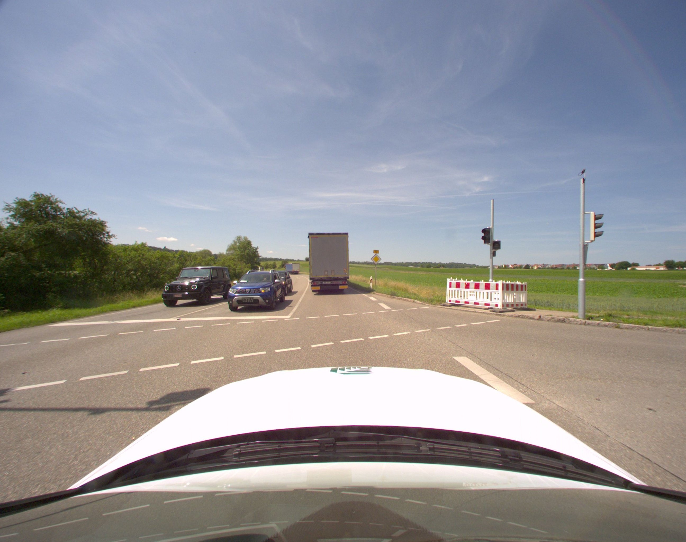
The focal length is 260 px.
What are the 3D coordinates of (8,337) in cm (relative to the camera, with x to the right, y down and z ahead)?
(-893, 176, 675)

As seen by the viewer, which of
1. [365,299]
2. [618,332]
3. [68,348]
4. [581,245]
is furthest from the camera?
[365,299]

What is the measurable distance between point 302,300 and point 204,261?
109ft

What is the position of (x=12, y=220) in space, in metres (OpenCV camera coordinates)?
(-21.11, -3.05, 16.18)

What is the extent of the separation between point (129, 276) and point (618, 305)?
3560 centimetres

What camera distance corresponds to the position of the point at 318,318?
8.51m

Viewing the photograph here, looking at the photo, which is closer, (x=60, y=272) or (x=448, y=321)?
(x=448, y=321)

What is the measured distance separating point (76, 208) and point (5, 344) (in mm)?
18725

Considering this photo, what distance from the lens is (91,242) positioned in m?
18.6

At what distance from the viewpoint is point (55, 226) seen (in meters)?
16.3

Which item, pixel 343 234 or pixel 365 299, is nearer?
pixel 365 299

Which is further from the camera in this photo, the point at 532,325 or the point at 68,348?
the point at 532,325

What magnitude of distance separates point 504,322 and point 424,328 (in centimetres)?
265

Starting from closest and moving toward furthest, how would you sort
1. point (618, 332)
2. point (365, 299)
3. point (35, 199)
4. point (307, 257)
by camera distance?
point (618, 332) → point (365, 299) → point (307, 257) → point (35, 199)

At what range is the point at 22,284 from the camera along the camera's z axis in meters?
15.5

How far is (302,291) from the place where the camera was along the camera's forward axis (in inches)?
780

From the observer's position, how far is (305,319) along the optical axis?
335 inches

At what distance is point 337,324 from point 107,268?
80.9 feet

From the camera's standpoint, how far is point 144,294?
68.0 ft

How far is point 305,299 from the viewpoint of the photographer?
14.4 meters

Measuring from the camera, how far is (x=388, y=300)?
1298 centimetres

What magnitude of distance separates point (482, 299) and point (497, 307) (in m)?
2.48

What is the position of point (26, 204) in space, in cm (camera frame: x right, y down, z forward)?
(-2037, -403, 1625)
